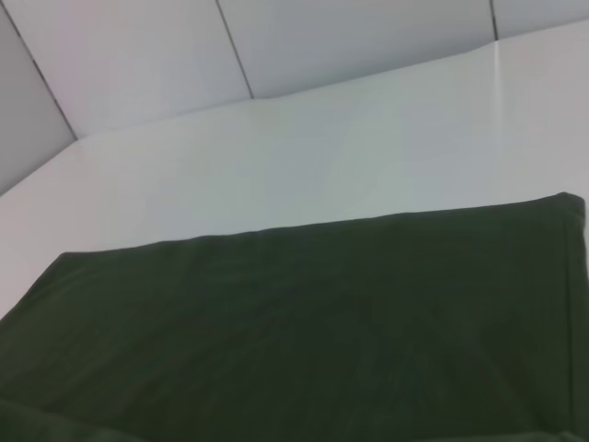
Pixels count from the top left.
Q: Need depth of the spot at <475, 304> from the camera. Tell me briefly.
A: About 36.5 centimetres.
Q: Need depth of the spot at <200, 102> from the camera. Tell me briefly.
A: About 101.8 centimetres.
Q: Need depth of the spot at <87, 75> from the camera. Tell me briefly.
A: About 104.1 centimetres.
Q: Need depth of the spot at <102, 49> from the camera. Tell me briefly.
A: About 99.9 centimetres.
Q: Need depth of the spot at <84, 63> from the camera. Tell me briefly.
A: About 102.6 centimetres.
